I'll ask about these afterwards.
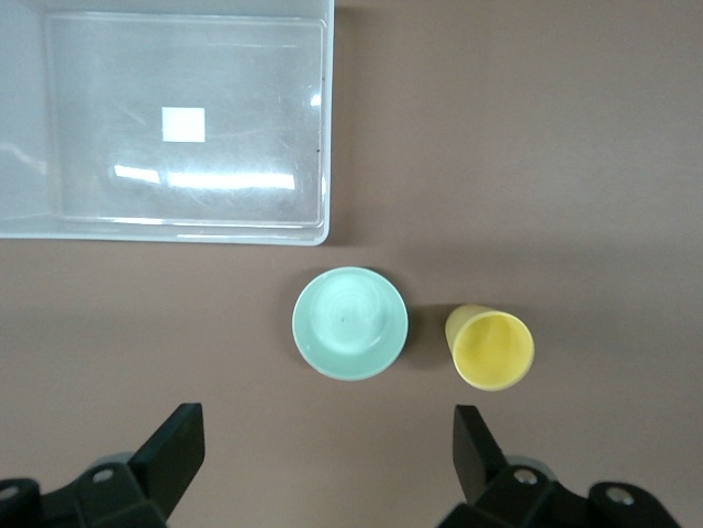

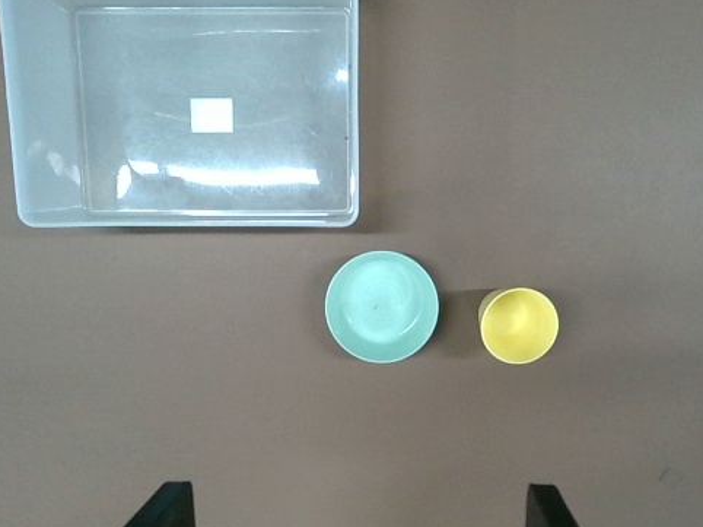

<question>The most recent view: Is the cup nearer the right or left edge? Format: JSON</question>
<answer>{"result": "right"}</answer>
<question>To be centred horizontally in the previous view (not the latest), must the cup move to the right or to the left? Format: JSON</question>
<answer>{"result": "left"}</answer>
